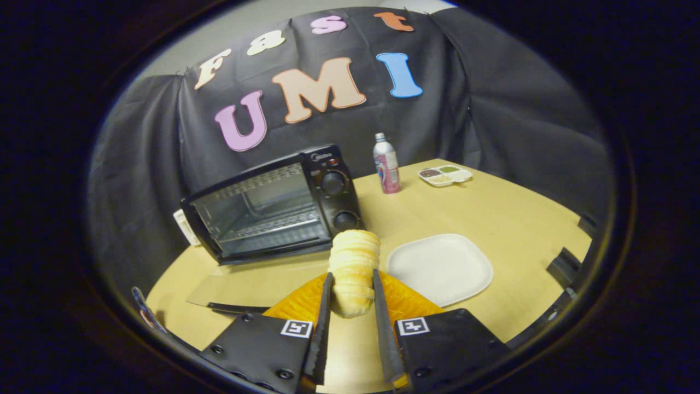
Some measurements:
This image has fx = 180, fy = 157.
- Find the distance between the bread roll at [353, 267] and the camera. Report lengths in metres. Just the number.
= 0.133
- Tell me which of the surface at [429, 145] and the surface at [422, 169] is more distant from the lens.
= surface at [429, 145]
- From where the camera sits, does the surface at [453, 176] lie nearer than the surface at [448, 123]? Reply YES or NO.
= YES
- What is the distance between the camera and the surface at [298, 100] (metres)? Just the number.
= 0.608
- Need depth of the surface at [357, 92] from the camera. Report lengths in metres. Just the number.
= 0.608
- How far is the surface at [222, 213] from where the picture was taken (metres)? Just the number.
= 0.346
